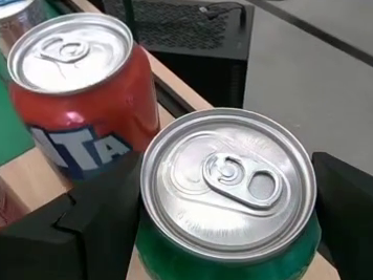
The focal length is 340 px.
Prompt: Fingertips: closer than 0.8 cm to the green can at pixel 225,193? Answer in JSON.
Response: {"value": false}

